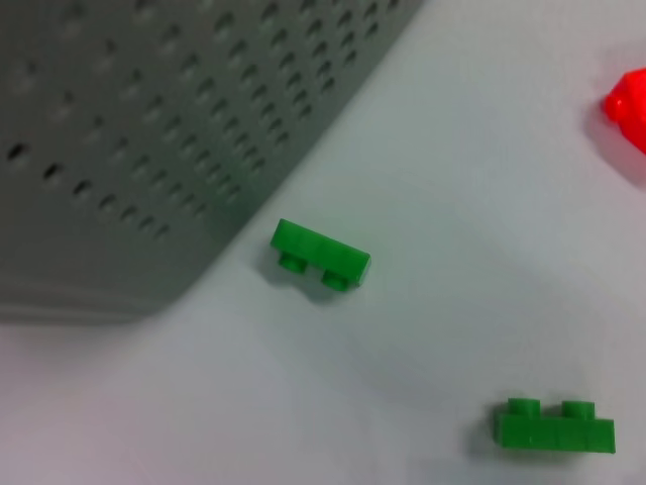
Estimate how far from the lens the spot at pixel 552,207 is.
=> 205 mm
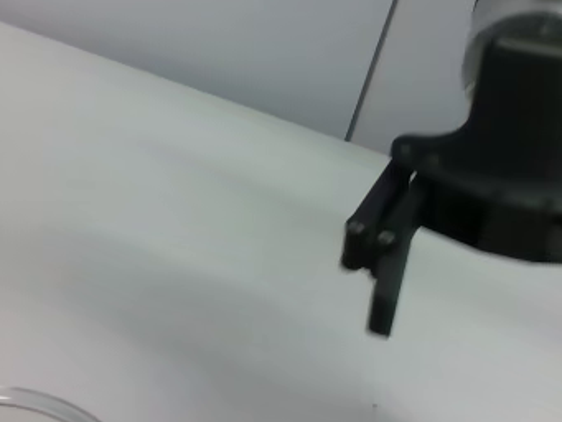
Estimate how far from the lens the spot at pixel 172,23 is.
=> 906 mm
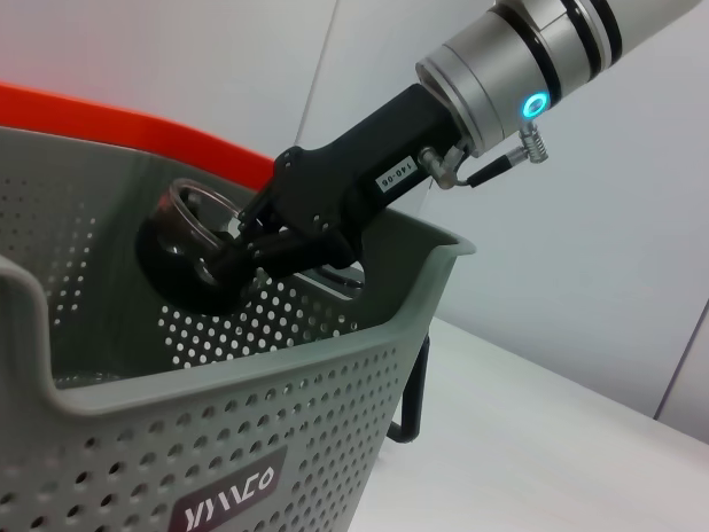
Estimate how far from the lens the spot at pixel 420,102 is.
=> 362 mm
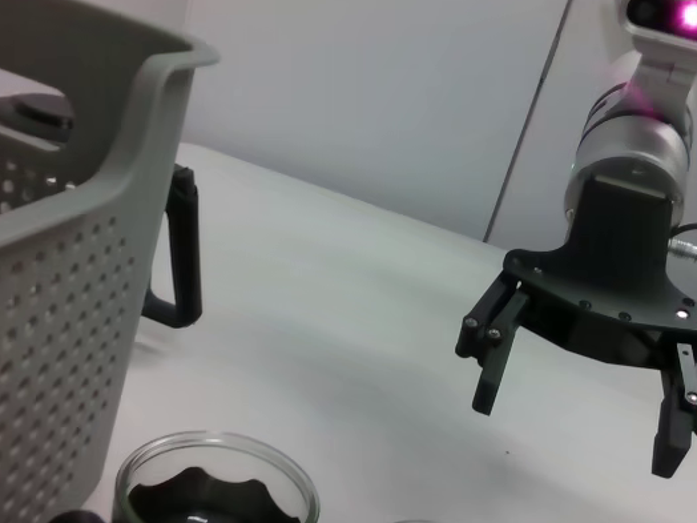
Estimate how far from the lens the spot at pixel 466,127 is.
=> 893 mm
